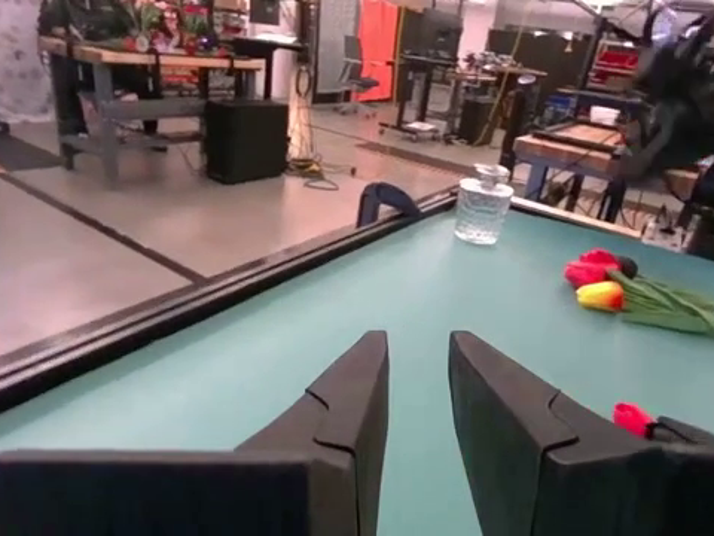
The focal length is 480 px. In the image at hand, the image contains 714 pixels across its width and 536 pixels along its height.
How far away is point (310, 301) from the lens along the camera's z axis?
0.460 m

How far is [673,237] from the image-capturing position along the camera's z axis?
0.693 meters

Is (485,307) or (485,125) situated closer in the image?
(485,307)

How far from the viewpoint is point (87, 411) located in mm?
306

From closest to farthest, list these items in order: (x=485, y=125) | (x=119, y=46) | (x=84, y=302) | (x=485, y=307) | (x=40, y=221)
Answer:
(x=485, y=307), (x=84, y=302), (x=40, y=221), (x=119, y=46), (x=485, y=125)

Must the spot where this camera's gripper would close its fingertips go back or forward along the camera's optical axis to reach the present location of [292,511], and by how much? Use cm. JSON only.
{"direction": "back", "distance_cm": 7.3}

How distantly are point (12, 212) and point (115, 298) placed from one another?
1222 mm

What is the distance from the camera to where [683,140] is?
0.438m

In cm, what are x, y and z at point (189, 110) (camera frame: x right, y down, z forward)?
(-121.0, -114.0, 355.8)

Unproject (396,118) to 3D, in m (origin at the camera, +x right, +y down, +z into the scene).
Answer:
(0.476, -1.780, 5.739)

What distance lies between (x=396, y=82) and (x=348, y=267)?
5.555m

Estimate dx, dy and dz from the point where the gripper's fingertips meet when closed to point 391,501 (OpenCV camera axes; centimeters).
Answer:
(0.4, 11.0, 15.7)

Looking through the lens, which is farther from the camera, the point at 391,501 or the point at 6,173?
the point at 6,173

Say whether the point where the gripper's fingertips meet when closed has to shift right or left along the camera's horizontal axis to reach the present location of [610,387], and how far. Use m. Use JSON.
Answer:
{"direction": "right", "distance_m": 0.190}

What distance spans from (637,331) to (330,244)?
336mm

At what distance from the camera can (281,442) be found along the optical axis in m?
0.059

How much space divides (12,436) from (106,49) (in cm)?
324.3

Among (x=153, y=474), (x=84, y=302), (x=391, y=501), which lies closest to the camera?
(x=153, y=474)

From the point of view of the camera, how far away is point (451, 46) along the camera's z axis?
200.77 inches

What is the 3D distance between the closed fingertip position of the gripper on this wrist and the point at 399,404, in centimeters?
24.3

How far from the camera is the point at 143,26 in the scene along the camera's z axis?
3.150 metres

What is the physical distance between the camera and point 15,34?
416.1 centimetres

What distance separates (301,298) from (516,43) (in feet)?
16.327

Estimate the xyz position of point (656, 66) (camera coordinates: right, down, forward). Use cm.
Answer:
(28.9, -19.5, 44.9)

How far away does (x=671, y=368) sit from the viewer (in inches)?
16.16

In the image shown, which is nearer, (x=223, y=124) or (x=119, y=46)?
(x=119, y=46)

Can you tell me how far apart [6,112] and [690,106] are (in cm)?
520.2
